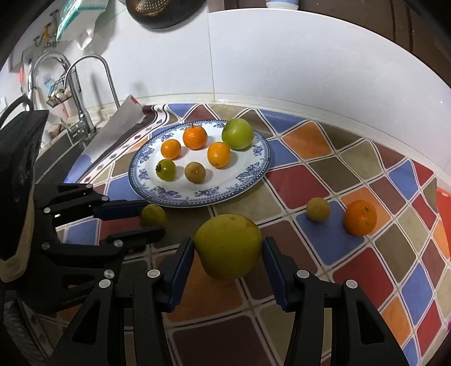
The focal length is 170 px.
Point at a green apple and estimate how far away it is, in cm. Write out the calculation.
Position in the image: (237, 133)
Endpoints: (222, 130), (253, 138)
Span in the image = √((253 - 222)² + (138 - 130)²) = 32 px
Real span ≈ 4.8 cm
Distance = focal length · real span / span in the image = 170 · 4.8 / 32 = 25.5 cm
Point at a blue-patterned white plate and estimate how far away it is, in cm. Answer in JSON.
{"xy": [262, 158], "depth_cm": 23.6}
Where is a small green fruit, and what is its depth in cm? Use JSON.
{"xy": [153, 215], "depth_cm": 15.0}
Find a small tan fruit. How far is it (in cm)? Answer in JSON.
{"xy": [318, 209], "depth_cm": 16.4}
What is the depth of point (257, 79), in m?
0.27
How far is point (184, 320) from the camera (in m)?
0.12
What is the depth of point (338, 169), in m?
0.23
